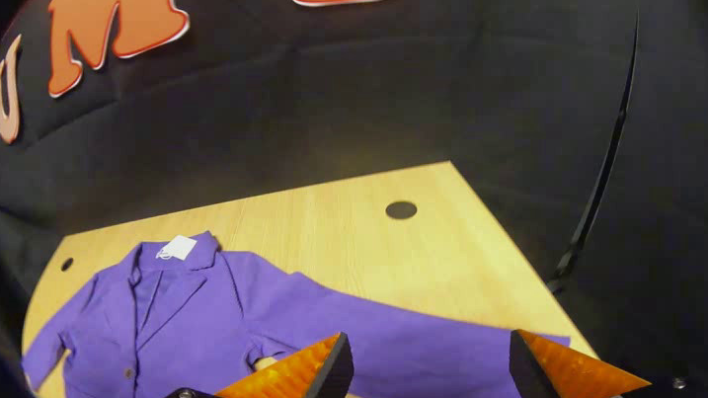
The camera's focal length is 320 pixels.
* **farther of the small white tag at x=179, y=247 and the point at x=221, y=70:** The small white tag at x=179, y=247.
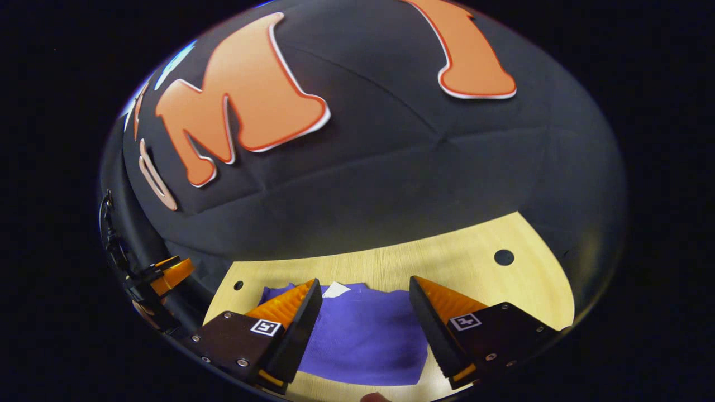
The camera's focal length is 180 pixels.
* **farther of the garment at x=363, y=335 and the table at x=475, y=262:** The table.
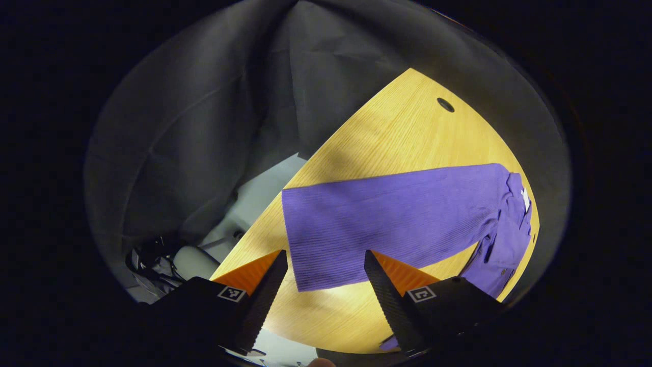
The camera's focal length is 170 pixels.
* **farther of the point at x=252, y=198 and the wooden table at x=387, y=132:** The point at x=252, y=198.
